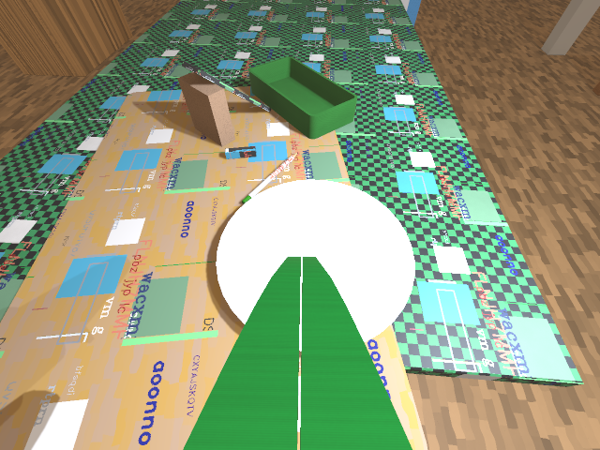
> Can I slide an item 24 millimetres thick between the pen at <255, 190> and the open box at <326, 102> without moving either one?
Yes
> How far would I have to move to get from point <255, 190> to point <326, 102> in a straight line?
293 millimetres
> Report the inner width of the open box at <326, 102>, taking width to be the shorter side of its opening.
105 millimetres
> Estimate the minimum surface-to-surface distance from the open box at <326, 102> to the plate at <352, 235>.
128 millimetres
